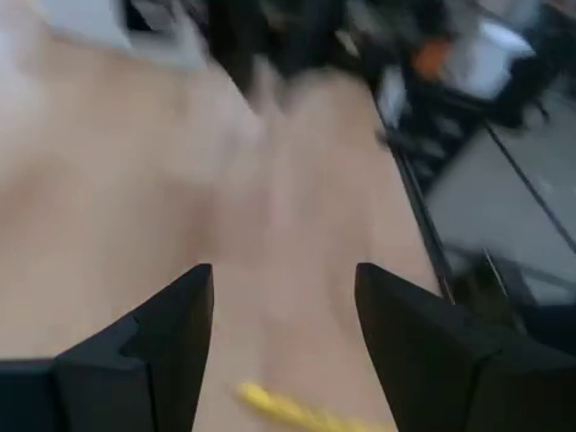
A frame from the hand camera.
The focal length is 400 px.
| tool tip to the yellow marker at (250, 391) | 139 millimetres |
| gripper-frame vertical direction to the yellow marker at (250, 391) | down |
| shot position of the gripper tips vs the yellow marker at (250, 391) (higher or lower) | higher |
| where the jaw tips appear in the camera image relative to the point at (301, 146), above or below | below |
